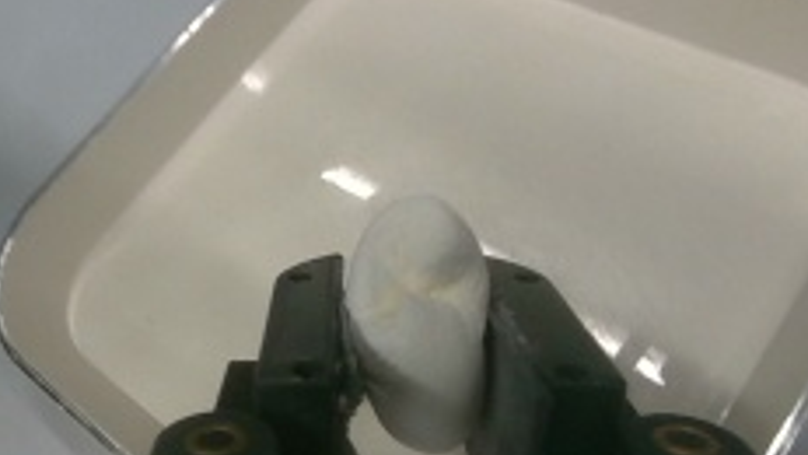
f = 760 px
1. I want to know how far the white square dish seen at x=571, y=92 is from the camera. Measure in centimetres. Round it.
17
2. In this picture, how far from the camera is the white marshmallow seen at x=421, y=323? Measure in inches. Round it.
3
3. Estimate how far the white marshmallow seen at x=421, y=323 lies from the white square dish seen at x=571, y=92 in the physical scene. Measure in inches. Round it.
4
